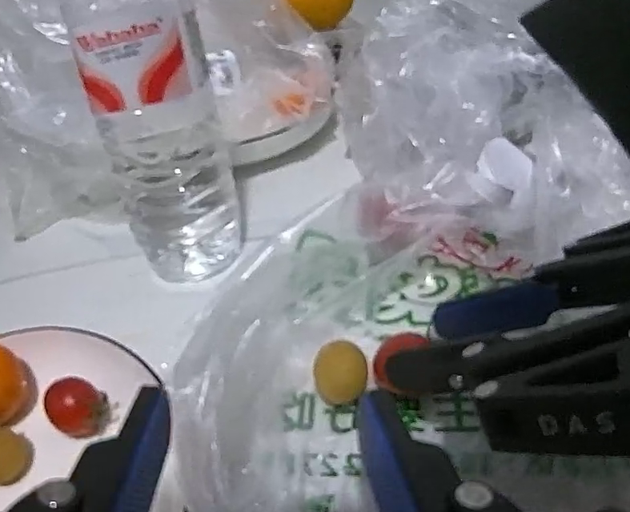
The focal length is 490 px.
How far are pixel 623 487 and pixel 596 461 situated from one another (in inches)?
0.69

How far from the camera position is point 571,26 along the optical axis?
0.082m

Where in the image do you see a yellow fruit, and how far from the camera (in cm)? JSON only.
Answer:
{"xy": [0, 455], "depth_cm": 16.2}

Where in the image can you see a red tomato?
(404, 343)

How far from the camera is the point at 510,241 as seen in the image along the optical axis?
254 mm

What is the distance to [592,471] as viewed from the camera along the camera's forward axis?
166mm

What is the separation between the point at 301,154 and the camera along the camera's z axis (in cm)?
39.1

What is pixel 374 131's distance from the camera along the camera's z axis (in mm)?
260

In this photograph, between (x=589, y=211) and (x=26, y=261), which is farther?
(x=26, y=261)

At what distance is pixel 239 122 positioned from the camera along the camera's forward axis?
0.340 m

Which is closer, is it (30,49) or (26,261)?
(30,49)

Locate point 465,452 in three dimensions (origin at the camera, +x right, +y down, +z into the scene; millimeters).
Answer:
(63, 79, 183)

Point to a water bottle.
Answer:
[152, 98]

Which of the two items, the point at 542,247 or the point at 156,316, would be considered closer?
the point at 542,247

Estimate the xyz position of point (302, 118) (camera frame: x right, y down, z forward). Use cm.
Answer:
(-0.8, -10.1, 35.5)

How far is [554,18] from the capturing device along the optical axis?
8.3 cm

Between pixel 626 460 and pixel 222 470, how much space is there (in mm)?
168

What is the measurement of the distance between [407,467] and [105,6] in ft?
0.690

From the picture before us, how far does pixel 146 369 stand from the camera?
18.7 cm

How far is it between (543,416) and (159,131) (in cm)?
20.0
